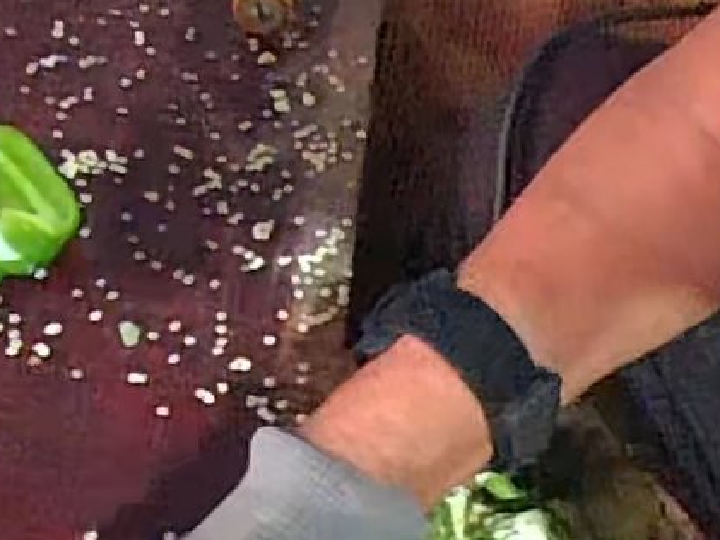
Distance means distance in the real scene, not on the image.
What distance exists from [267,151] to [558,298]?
242 millimetres

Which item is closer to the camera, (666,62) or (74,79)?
(666,62)

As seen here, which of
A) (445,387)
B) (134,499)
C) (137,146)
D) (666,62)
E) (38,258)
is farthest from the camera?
(137,146)

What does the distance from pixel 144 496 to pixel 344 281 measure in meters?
0.128

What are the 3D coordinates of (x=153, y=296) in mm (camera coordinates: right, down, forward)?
(-88, 11, 453)

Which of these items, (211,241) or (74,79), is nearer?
(211,241)

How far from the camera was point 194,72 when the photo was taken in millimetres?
534

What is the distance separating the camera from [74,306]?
44.4cm

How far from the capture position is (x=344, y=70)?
0.550 meters

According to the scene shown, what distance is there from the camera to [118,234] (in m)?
0.469

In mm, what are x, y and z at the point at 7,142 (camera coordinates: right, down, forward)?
(-157, -57, 471)

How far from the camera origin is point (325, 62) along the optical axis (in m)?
0.550

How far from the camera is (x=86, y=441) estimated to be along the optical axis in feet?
1.342

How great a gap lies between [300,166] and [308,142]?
0.014m

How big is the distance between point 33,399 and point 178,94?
0.586ft

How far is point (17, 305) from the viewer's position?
0.442 meters

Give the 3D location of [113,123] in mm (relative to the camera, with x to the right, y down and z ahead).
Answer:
(-119, -71, 509)

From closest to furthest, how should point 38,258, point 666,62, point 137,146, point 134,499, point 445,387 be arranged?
point 445,387, point 666,62, point 134,499, point 38,258, point 137,146

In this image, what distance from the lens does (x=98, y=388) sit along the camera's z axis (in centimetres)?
42.4

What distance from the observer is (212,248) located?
467 mm

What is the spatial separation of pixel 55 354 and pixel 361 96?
0.206 metres

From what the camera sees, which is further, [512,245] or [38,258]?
[38,258]

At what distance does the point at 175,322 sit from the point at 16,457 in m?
0.083
